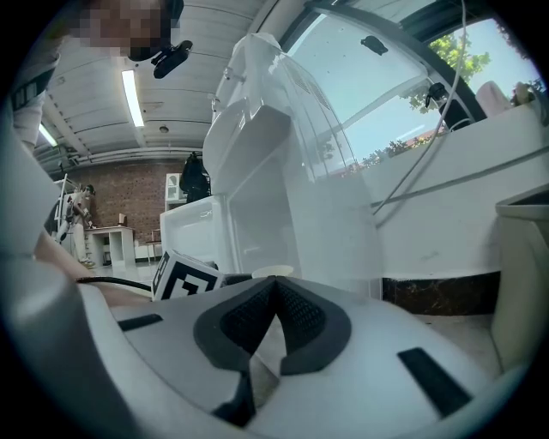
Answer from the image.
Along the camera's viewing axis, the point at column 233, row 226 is 34.2 centimeters out.
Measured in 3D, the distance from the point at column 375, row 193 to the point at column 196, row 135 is 407.2 centimeters.
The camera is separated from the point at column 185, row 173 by 79.9 centimeters.
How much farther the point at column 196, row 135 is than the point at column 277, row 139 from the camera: 268.6 centimeters.
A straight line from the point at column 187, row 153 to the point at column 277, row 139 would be 398.0 centimeters long.
